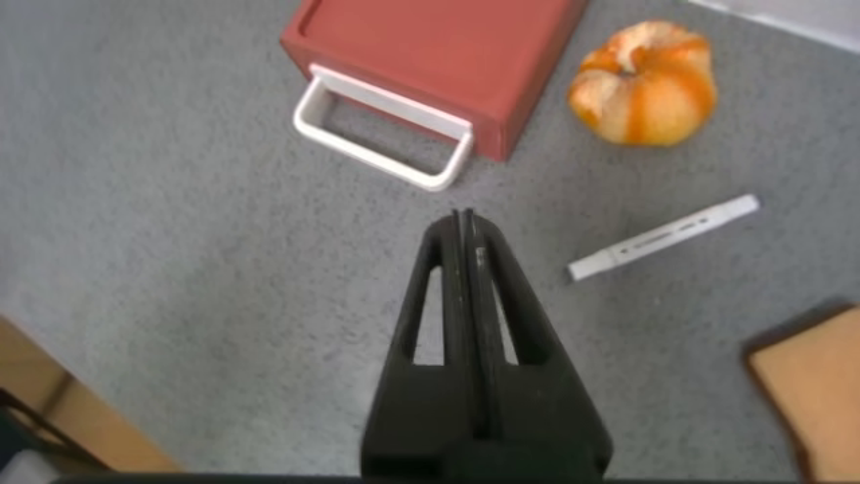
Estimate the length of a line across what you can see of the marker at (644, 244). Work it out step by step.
True size ≈ 14.2 cm
Edges: (572, 273), (757, 200)
Size in pixels = √((757 - 572)² + (273 - 200)²) = 199 px
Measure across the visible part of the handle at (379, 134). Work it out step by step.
True size ≈ 5.7 cm
Edges: (368, 164), (396, 95)
Size in pixels = √((396 - 368)² + (164 - 95)²) = 74 px
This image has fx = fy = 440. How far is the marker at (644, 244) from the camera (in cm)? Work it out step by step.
Depth = focal length × true size / size in pixels = 440 × 14.2 / 199 = 31.4 cm
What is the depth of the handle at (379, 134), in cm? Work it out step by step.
Depth = focal length × true size / size in pixels = 440 × 5.7 / 74 = 33.9 cm
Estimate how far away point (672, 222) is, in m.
0.331
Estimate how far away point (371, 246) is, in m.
0.372
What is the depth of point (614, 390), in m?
0.311
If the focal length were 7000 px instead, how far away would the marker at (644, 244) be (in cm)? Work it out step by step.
Depth = focal length × true size / size in pixels = 7000 × 14.2 / 199 = 499.5 cm
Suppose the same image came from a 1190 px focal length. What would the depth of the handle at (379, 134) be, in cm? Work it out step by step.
Depth = focal length × true size / size in pixels = 1190 × 5.7 / 74 = 91.7 cm
